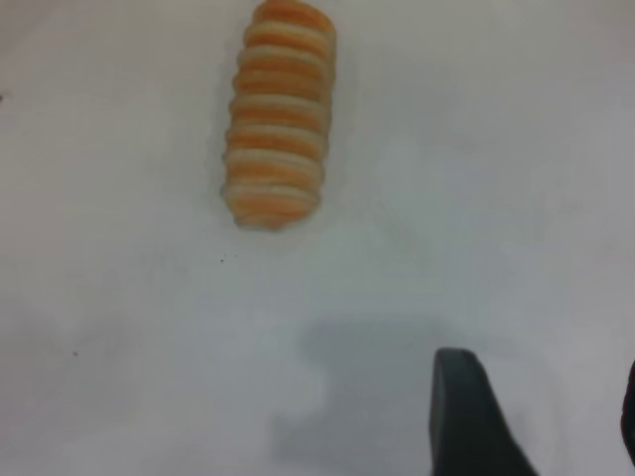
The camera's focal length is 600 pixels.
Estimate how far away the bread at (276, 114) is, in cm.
37.6
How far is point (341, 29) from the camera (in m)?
0.42
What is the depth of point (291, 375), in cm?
37.7
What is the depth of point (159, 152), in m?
0.40
